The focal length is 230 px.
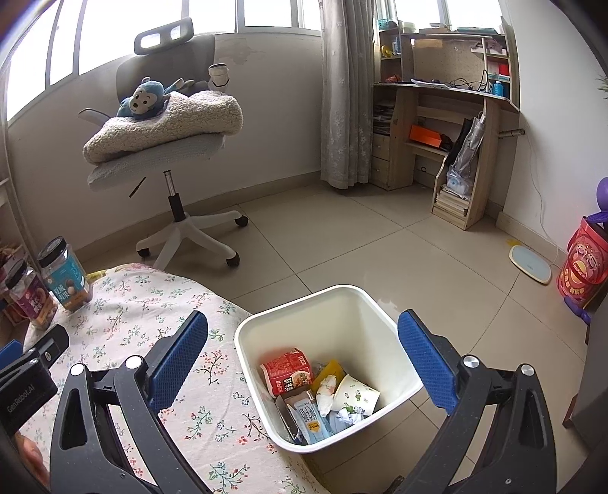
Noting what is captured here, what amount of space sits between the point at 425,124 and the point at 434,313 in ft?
4.240

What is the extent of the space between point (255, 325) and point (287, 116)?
4.295 ft

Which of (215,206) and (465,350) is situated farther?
(215,206)

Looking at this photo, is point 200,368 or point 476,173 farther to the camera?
point 476,173

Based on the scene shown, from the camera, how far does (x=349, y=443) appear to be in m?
0.364

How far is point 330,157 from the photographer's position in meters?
1.302

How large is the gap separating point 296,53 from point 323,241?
117.4cm

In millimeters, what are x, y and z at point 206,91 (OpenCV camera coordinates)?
(-351, -567, 656)

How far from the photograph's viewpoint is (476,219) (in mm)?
1057

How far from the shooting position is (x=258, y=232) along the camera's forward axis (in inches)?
42.50

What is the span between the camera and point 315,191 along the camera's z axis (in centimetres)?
144.7

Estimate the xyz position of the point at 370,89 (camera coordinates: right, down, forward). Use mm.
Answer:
(397, -945, 1124)

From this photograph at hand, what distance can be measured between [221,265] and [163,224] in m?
0.622

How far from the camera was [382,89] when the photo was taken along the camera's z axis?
1207 millimetres

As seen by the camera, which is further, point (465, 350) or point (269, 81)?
point (269, 81)

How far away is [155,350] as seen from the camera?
7.2 cm

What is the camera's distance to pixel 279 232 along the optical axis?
1.072 metres
